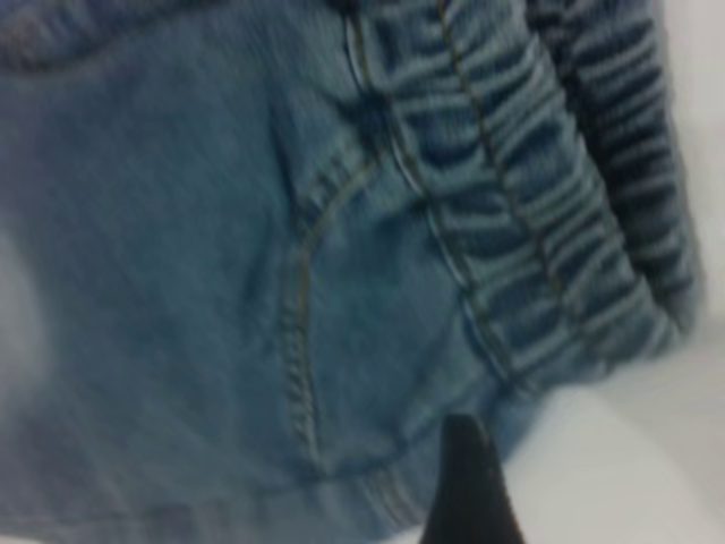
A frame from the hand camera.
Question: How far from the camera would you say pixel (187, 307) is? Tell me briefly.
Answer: The camera is 27.1 cm from pixel (187, 307).

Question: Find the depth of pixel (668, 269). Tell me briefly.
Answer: 16.7 cm, roughly.

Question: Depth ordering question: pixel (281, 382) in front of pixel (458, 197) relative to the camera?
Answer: no

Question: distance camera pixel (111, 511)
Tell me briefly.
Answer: Depth: 33.0 cm.

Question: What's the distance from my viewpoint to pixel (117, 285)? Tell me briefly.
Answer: Maybe 29.3 cm.

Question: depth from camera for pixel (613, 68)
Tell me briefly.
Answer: Depth: 16.6 cm.

